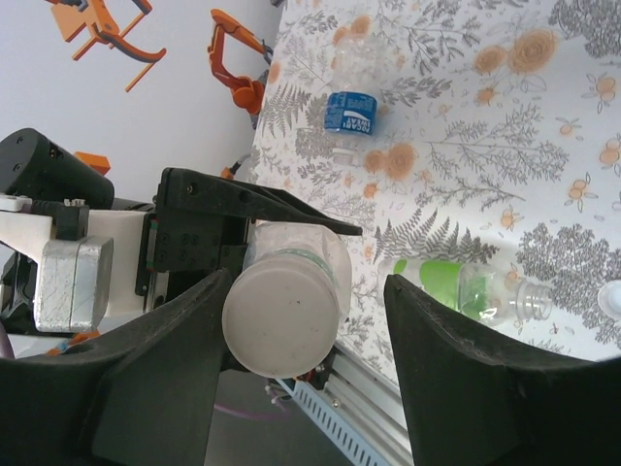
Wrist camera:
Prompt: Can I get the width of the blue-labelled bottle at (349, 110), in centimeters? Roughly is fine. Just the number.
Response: 6

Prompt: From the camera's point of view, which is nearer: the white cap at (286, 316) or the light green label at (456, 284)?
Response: white cap

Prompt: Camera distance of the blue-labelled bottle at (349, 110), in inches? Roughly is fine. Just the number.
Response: 18

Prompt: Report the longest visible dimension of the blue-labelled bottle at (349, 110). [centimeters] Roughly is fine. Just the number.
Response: 19

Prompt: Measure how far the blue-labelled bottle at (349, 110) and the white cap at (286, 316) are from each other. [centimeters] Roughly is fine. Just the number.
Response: 39

